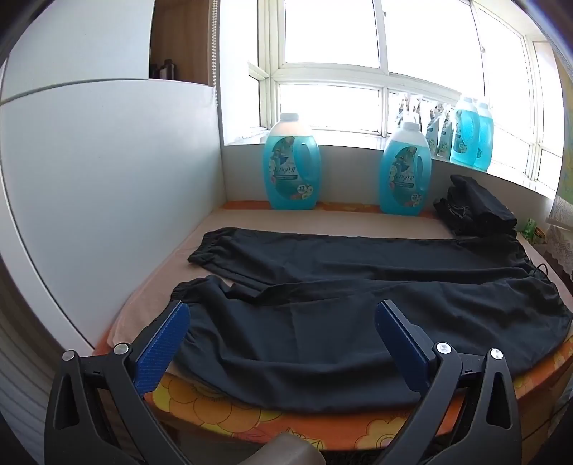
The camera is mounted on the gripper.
- the spot at pixel [245, 148] farther than the spot at pixel [327, 373] by: 44.2 cm
- the spot at pixel [382, 95] or the spot at pixel [110, 189] farther away: The spot at pixel [382, 95]
- estimated depth of the spot at pixel [188, 66]: 48.0 cm
- camera range gap the spot at pixel [230, 206] over the spot at pixel [324, 239]: 21.6 cm
